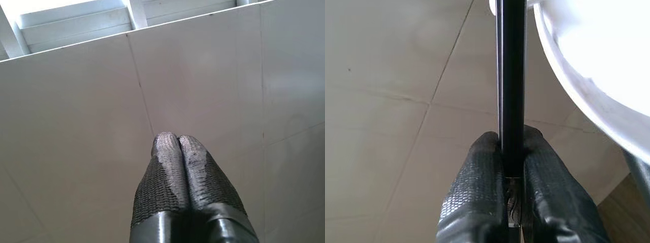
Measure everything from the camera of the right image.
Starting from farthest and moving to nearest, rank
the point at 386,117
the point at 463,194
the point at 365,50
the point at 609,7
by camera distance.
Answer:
the point at 386,117 → the point at 365,50 → the point at 609,7 → the point at 463,194

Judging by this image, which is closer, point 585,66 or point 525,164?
point 525,164

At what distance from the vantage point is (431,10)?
212mm

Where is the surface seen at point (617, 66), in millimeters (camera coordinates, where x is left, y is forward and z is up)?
(-60, 115, 26)

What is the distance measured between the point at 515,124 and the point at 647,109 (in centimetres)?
6.5

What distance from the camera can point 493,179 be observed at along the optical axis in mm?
65

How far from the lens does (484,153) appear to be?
0.077 metres

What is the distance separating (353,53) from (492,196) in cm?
20.3

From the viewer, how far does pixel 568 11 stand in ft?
0.402

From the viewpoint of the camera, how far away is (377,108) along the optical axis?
0.251 meters

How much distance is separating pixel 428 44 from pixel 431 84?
44mm

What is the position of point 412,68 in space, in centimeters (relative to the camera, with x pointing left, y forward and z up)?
(7.2, 23.8, 5.1)

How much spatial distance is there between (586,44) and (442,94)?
177 mm

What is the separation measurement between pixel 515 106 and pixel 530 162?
1.8 cm

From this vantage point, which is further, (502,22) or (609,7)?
(609,7)

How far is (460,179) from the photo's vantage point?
0.067 meters

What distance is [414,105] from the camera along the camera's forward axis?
265mm

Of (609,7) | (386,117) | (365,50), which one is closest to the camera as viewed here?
(609,7)

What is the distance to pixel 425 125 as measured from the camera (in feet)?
0.947

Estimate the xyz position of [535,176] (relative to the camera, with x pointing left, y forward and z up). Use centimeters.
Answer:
(-1.3, 6.9, -1.5)

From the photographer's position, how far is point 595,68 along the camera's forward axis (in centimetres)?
11.9

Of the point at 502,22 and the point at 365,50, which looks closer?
the point at 502,22

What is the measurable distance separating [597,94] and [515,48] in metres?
0.056
